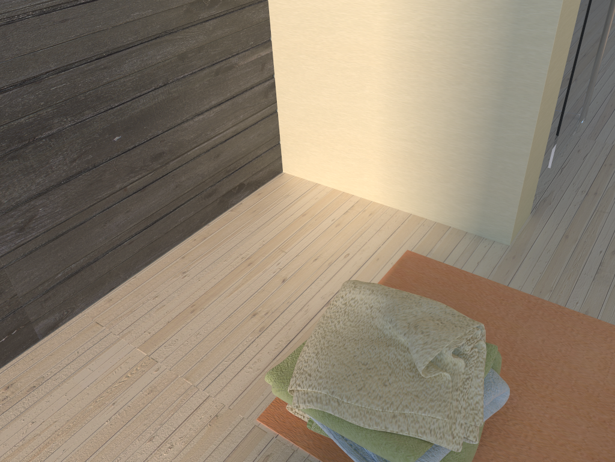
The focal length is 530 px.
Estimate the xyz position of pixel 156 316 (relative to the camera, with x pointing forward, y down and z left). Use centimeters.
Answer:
(145, 23, 41)

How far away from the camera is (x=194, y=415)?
1.19m

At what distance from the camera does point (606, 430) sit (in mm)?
1110

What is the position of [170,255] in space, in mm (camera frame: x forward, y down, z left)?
(1671, 76, 429)

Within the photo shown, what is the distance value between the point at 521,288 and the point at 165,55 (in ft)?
3.81

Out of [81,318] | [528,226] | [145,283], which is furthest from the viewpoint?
[528,226]

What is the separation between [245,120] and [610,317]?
1.23 metres

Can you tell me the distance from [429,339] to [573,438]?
376 mm

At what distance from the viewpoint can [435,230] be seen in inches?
67.3

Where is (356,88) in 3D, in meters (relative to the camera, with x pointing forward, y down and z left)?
(1.67, -0.45, -0.15)

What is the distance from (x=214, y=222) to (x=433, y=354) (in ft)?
3.26

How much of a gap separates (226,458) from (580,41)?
160cm

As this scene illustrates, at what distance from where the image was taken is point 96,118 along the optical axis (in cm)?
133

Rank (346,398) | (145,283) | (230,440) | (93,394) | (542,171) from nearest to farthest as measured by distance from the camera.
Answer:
(346,398) < (230,440) < (93,394) < (145,283) < (542,171)

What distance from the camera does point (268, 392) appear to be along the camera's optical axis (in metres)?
1.23

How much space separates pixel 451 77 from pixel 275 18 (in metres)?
0.62

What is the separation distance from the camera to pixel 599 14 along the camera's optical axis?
70.8 inches

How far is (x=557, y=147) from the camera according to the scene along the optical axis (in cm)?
193

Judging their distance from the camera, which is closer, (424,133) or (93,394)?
(93,394)

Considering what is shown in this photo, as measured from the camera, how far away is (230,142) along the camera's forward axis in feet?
5.78

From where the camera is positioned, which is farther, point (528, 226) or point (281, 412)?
point (528, 226)

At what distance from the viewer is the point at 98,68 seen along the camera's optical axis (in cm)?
129

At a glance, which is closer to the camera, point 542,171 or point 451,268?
point 451,268
